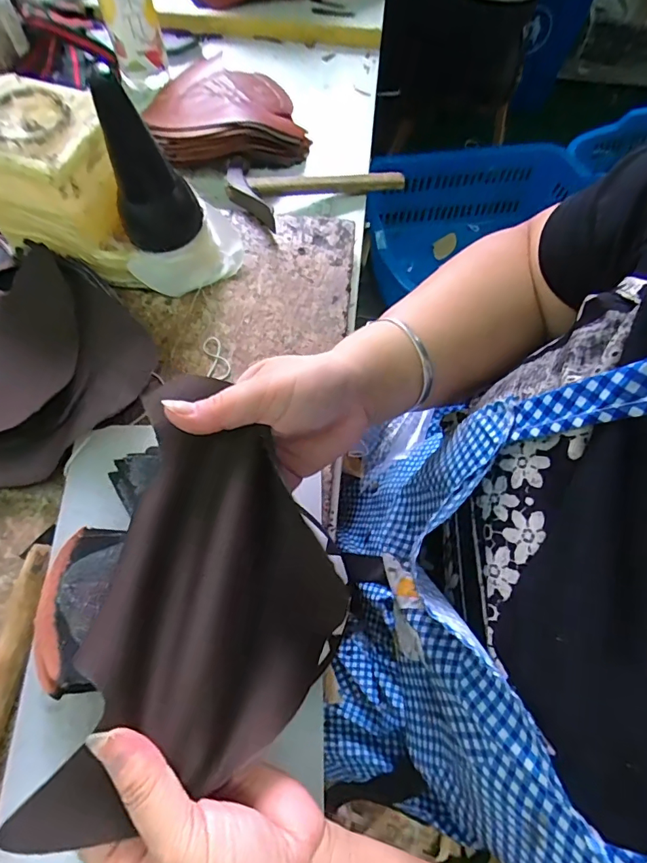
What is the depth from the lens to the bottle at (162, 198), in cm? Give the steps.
Edge pixels: (89, 79), (239, 268)
Real size across the line of sight ~ 20.8 cm
Apparent size = sqrt((239 - 89)**2 + (268 - 79)**2) = 241 px
Focal length ~ 470 px
Depth = focal length * real size / apparent size = 470 * 20.8 / 241 = 40.6 cm
